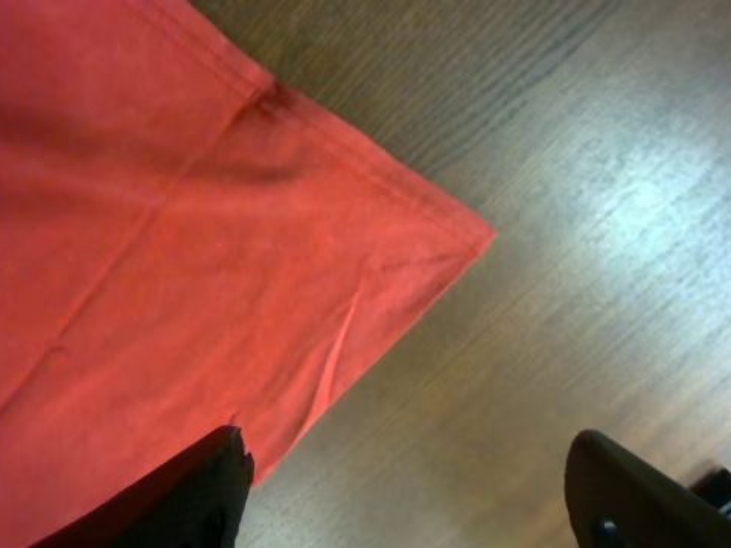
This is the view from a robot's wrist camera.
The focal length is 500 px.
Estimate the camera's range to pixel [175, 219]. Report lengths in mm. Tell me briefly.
That's 225mm.

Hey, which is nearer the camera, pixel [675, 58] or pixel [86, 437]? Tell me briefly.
It's pixel [675, 58].

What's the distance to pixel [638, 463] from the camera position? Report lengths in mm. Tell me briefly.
Roughly 74mm.

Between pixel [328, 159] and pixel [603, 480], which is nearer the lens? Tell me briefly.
Going with pixel [603, 480].

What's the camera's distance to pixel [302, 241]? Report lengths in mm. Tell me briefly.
It's about 236mm away.

